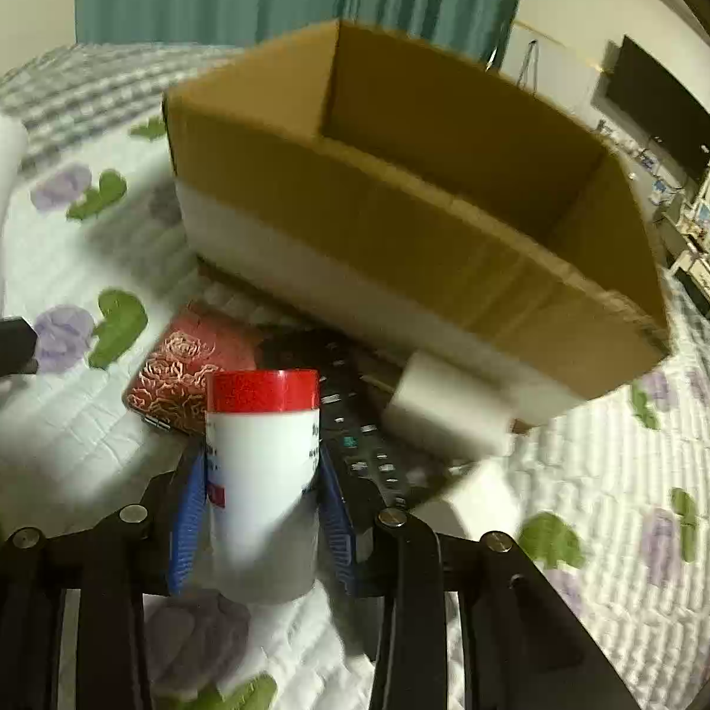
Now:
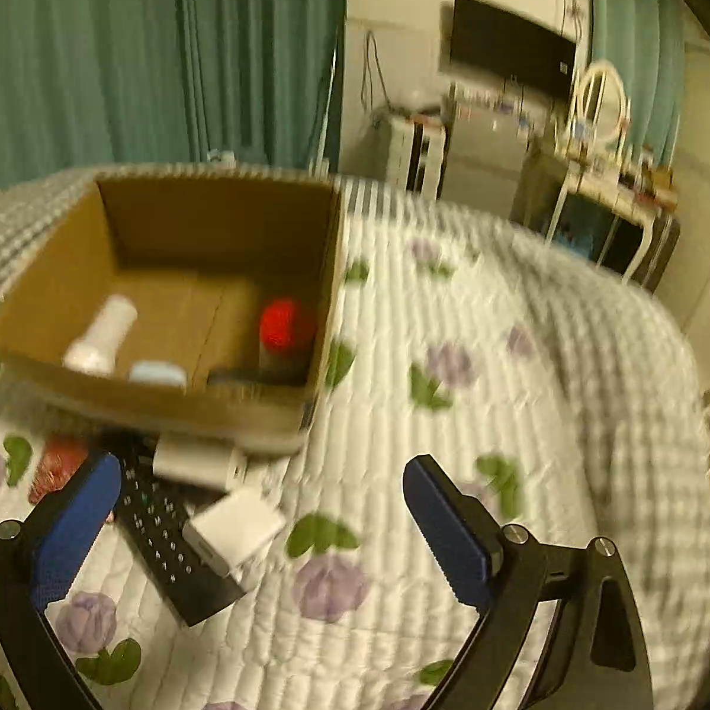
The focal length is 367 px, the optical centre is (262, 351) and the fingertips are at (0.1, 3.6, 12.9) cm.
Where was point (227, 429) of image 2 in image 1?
[517, 366]
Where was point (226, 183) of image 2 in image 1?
[491, 81]
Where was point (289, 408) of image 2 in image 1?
[639, 351]
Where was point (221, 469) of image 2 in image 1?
[497, 421]
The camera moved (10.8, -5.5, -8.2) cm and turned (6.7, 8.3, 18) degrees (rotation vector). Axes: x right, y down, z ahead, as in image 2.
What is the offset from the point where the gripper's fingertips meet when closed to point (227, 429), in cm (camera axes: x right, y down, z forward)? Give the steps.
Same point in image 1: (517, 366)
Lens distortion: too large to triangulate
Depth ≈ 21.2 cm
Right of the camera = (x - centre x) * depth / focal length = (227 - 262) * 21.2 / 367 = -2.0 cm
Down from the camera = (y - centre y) * depth / focal length = (429 - 351) * 21.2 / 367 = 4.5 cm
Offset = (right, down, depth) - fingertips = (-2.0, 4.5, 21.2) - (0.1, 3.6, 12.9) = (-2.1, 0.9, 8.3) cm
Is that point where the fingertips would close? no
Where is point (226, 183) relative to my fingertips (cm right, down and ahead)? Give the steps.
Same point in image 1: (491, 81)
Lens distortion: too large to triangulate
Depth ≈ 28.0 cm
Right of the camera ≈ -3.0 cm
Down from the camera ≈ -14.0 cm
Offset = (right, down, depth) - fingertips = (-3.0, -14.0, 28.0) - (0.1, 3.6, 12.9) = (-3.1, -17.6, 15.1) cm
Is that point where the fingertips would close? no
